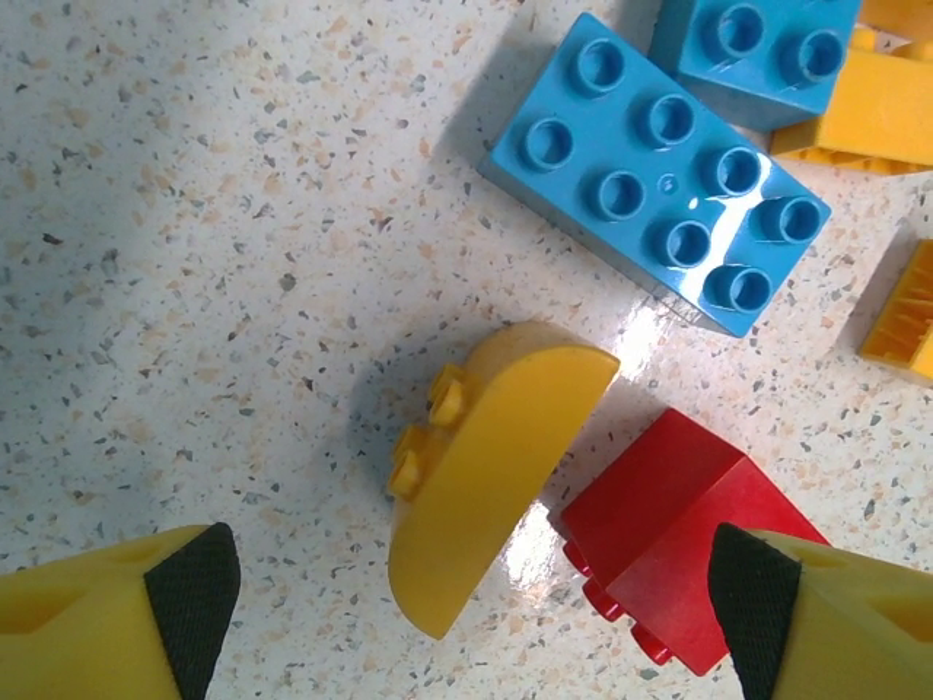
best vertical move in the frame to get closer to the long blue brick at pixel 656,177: up
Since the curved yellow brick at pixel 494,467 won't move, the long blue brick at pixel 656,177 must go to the left in the image to meet it.
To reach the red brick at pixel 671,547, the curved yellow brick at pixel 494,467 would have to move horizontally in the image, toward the right.
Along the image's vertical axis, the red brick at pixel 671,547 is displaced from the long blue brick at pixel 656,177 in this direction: down.
